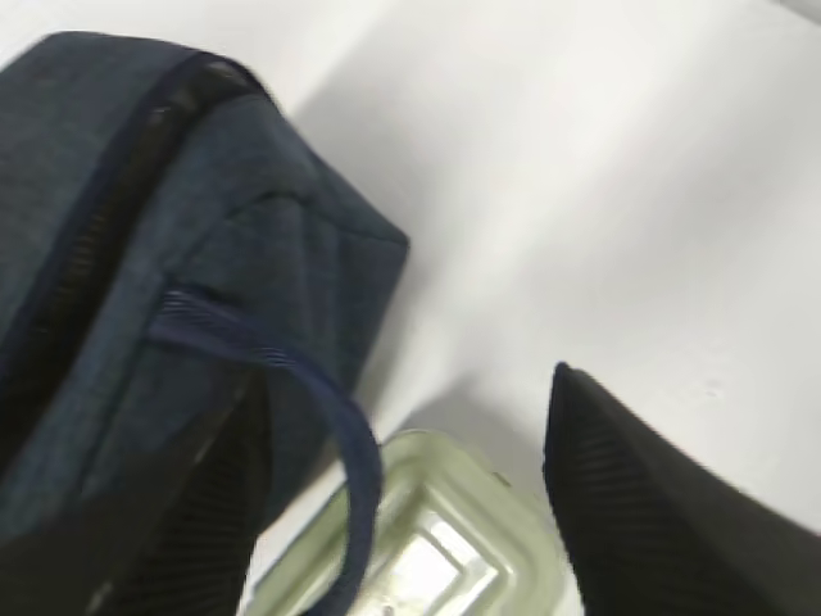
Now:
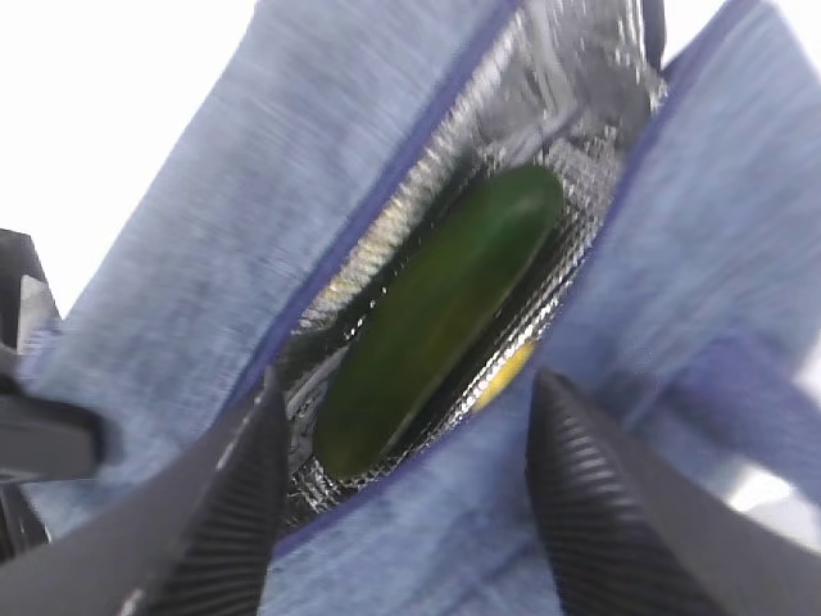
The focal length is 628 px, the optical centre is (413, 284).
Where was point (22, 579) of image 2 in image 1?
on the gripper
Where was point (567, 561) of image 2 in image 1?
on the gripper
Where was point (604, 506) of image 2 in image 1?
on the gripper
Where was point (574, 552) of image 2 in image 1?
on the gripper
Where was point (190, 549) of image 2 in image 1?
on the gripper
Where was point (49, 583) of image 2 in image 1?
on the gripper
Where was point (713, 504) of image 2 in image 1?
on the gripper
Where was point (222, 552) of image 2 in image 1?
on the gripper
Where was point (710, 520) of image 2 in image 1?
on the gripper
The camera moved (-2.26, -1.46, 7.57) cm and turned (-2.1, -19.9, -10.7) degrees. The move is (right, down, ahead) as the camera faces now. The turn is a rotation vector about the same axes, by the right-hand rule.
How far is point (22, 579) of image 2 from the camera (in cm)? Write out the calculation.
In image 1: it moves with the camera, so can't triangulate
Depth by eye: about 6.1 cm
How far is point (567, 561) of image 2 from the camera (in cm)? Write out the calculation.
In image 1: it moves with the camera, so can't triangulate
Depth by eye: about 9.9 cm
